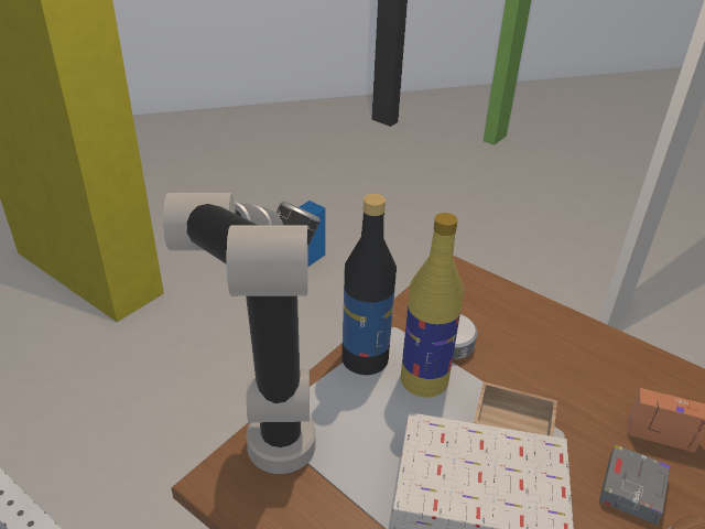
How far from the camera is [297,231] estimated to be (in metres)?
0.687

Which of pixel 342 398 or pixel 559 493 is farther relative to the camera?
pixel 342 398

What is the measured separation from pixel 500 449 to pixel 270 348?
13.67 inches

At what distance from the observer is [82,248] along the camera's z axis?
2284mm

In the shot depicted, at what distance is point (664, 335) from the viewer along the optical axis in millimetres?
2430

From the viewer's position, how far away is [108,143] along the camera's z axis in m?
2.067

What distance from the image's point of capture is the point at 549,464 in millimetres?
882

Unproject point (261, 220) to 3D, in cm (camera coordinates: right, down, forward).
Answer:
(-12.8, -6.1, 96.1)

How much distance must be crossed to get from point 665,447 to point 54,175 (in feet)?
6.234

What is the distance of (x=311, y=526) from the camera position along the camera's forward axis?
0.869 m

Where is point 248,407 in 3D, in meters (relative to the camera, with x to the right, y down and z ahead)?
(-0.131, 0.180, 0.860)

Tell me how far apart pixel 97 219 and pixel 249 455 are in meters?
1.433

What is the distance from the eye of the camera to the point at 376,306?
39.15 inches

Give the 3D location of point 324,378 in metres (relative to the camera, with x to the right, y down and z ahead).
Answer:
(-0.044, 0.179, 1.070)

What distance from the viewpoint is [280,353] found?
0.783 m

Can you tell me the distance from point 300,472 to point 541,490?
318mm

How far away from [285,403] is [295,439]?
8.8 cm

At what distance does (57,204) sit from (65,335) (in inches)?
17.71

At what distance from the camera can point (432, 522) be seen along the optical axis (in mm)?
825

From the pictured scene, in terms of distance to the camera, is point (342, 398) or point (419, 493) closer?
point (419, 493)
